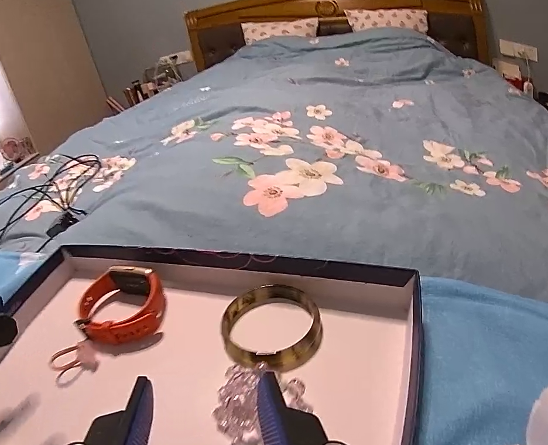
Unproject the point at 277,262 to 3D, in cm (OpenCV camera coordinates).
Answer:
(0.2, 2.5, 23.2)

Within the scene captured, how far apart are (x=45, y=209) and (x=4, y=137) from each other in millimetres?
2062

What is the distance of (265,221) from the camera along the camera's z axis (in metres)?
0.440

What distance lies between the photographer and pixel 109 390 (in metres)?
0.185

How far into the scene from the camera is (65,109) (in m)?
2.254

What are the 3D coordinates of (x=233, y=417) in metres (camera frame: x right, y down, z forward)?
(-0.018, 0.100, 0.165)

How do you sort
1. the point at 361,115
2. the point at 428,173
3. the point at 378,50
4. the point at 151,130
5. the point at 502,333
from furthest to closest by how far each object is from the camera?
1. the point at 378,50
2. the point at 151,130
3. the point at 361,115
4. the point at 428,173
5. the point at 502,333

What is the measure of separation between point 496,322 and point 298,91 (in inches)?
34.57

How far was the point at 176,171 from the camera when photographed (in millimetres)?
556

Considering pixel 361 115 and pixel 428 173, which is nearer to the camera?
pixel 428 173

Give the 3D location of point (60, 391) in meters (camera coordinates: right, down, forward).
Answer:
(-0.138, 0.107, 0.185)

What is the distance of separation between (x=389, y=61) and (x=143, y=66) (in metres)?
1.816

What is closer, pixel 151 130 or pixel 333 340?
pixel 333 340

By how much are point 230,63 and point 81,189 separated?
1.178 m

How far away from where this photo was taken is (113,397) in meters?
0.180

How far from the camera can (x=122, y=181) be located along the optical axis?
62.3 cm

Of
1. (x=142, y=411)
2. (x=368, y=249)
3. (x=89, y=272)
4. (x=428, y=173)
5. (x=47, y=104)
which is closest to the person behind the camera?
(x=142, y=411)

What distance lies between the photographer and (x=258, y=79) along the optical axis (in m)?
1.192

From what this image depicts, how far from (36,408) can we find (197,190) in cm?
36.9

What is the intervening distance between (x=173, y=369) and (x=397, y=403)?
0.132 meters

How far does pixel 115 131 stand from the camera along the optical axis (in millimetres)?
1109

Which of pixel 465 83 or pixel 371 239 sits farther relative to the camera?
pixel 465 83

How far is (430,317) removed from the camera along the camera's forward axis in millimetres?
203
